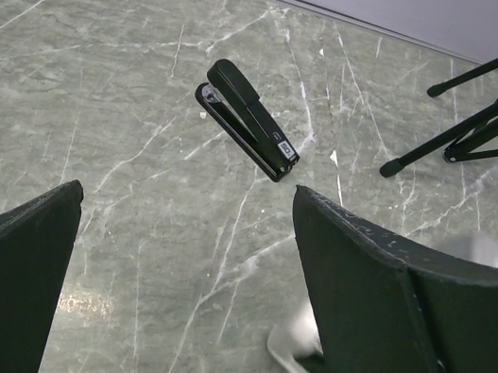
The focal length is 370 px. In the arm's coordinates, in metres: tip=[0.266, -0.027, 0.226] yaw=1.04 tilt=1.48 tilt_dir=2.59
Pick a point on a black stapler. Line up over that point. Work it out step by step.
Black stapler: at (228, 96)
Where the gripper would land: (125, 301)
Gap right in the image ≈ 0.084 m
Gap up in the image ≈ 0.220 m
Image right, in the arm's axes = (cos(yaw), sin(yaw)) = (cos(1.04), sin(1.04)) = (0.506, 0.862)
Image up, in the arm's axes = (-sin(yaw), cos(yaw)) = (-0.862, 0.506)
Move = gap right · image right + gap up · image up = 0.084 · (0.506, 0.862) + 0.220 · (-0.862, 0.506) = (-0.147, 0.184) m
Target = tip + move = (0.266, -0.027) + (-0.147, 0.184) = (0.119, 0.157) m
Distance to move = √((-0.147)² + 0.184²) = 0.236 m
Lined up to begin with (within 0.02 m)? 0.236 ≥ 0.02, so no
